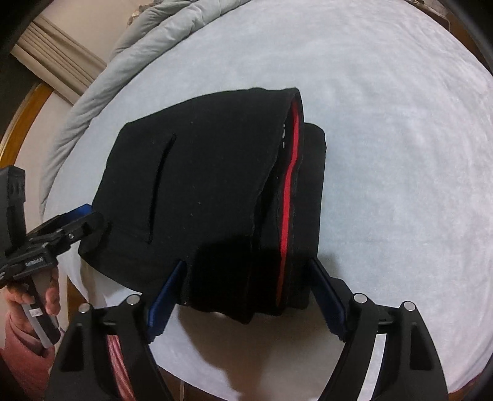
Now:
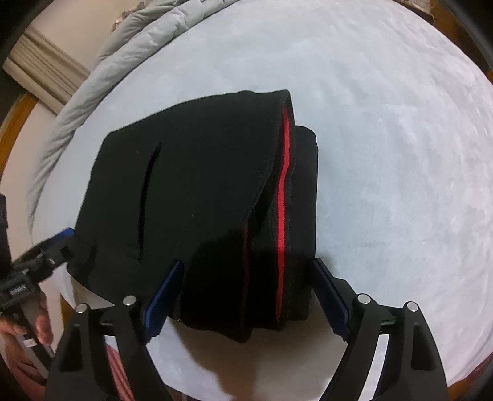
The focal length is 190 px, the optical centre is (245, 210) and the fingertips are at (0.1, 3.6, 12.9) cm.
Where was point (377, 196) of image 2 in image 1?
[382, 194]
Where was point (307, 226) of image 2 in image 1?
[312, 217]
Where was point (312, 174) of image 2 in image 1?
[319, 169]
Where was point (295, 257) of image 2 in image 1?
[297, 248]
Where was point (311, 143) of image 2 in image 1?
[320, 140]
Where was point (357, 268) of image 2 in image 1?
[359, 263]
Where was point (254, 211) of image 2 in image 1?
[259, 201]
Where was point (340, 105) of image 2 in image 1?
[351, 104]
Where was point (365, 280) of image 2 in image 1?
[366, 276]
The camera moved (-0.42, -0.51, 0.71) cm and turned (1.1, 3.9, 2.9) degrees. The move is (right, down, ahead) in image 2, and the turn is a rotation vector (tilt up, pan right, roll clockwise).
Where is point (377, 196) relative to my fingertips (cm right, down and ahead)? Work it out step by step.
In image 1: (382, 194)
Lens distortion: too large to triangulate
Depth ≈ 12.6 cm
Right of the camera ≈ 10.6 cm
Down from the camera ≈ -1.1 cm
Offset = (right, down, depth) − fingertips = (10.6, -1.1, 12.6) − (0.1, 3.6, 12.9) = (10.5, -4.7, -0.3) cm
Between the fingers? no
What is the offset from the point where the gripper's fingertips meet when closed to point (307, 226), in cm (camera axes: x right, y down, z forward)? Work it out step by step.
In image 1: (312, 217)
Lens distortion: small
With the camera's turn undone = (312, 217) rotated by (-1.1, -3.9, -2.9) degrees = (298, 217)
Parallax in x = 298 − 307 = -9 px, too small to triangulate
Depth ≈ 12.4 cm
Right of the camera ≈ 4.2 cm
Down from the camera ≈ 1.1 cm
Offset = (right, down, depth) − fingertips = (4.2, 1.1, 12.4) − (0.1, 3.6, 12.9) = (4.1, -2.5, -0.5) cm
Between the fingers? no
